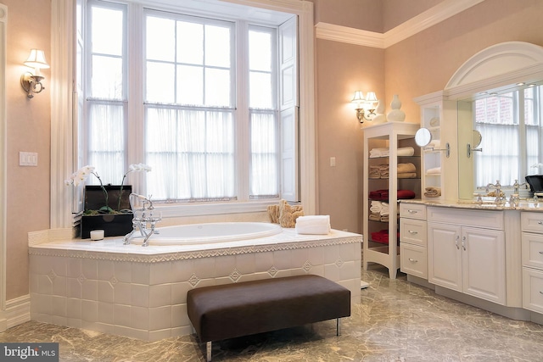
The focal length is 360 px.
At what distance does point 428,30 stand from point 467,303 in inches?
110

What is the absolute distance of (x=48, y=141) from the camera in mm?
2887

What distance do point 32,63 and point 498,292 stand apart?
3.80 metres

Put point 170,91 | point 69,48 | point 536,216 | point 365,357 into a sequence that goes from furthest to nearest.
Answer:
point 170,91
point 69,48
point 536,216
point 365,357

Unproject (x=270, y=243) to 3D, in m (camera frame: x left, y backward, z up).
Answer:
(0.01, -2.64, -0.46)

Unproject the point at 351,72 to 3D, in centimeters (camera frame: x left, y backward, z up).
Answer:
(-95, -425, 129)

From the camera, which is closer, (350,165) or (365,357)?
(365,357)

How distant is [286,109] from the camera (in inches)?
161

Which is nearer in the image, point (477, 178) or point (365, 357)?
point (365, 357)

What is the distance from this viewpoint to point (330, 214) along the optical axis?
161 inches

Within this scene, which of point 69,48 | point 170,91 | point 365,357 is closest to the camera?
point 365,357

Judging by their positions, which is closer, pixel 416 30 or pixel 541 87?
pixel 541 87

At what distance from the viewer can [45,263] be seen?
8.56ft

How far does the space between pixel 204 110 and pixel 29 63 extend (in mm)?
1610

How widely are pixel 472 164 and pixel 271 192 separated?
2058 millimetres

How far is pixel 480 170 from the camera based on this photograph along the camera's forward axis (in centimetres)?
324

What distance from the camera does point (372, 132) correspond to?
13.2 feet

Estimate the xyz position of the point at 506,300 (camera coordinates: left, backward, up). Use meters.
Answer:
(-1.70, -2.58, -0.86)

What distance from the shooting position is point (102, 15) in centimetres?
351

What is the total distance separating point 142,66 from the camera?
3.62m

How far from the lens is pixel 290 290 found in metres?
2.25

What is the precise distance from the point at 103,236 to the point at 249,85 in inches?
87.0

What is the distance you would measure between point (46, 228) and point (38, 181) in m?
0.38
